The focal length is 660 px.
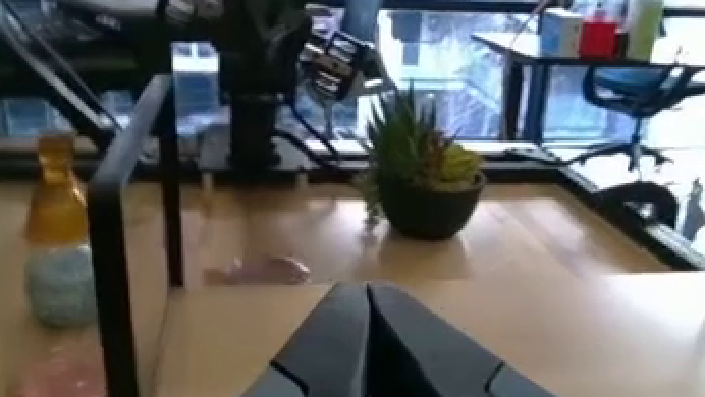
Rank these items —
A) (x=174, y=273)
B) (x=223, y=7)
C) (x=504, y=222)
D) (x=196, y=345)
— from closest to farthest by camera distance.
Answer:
(x=196, y=345) → (x=174, y=273) → (x=223, y=7) → (x=504, y=222)

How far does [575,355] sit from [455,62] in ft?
11.546

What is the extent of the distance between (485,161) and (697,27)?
3.848 metres

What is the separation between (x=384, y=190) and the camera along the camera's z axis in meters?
0.635

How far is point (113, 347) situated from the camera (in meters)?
0.215

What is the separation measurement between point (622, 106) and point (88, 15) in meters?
2.931

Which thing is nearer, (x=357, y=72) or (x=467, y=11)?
(x=357, y=72)

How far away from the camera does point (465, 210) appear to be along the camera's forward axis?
0.629 meters

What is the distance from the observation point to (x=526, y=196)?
764 mm

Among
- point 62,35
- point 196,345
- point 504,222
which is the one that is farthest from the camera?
point 62,35

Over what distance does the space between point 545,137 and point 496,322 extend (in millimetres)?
3573

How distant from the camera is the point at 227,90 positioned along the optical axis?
2.405ft

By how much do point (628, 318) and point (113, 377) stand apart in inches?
12.83

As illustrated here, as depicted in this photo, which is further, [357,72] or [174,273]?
[357,72]

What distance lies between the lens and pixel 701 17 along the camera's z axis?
13.199 feet

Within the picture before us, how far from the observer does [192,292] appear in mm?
420

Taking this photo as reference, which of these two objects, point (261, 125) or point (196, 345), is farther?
point (261, 125)

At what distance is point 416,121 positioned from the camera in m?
0.616

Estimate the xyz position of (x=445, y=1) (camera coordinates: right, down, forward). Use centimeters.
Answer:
(51.0, -110.2, 368.1)

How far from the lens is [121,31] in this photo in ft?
3.860

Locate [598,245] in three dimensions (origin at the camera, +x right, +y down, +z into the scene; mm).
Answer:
(235, 45, 648)

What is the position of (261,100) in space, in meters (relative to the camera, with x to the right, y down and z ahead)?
(-0.103, -0.111, 0.739)

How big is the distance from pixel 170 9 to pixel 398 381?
54.3 centimetres
